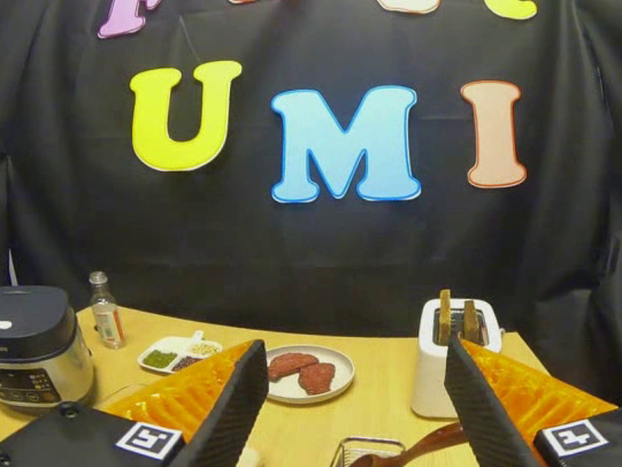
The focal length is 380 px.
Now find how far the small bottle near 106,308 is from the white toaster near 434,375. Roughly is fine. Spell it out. sixty-five centimetres
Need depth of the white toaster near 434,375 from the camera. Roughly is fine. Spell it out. forty-seven centimetres
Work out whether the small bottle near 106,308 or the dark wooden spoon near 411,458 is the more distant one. the small bottle
